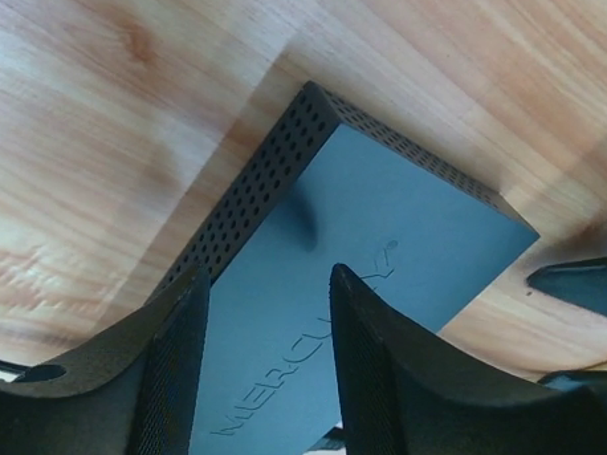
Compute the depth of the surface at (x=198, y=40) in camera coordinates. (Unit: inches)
5 inches
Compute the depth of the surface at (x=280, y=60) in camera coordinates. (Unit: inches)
5 inches
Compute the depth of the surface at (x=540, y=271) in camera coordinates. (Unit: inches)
9 inches
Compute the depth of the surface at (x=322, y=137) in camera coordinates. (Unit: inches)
5 inches
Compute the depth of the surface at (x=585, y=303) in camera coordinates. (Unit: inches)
9 inches
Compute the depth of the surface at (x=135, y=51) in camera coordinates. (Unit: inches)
5 inches
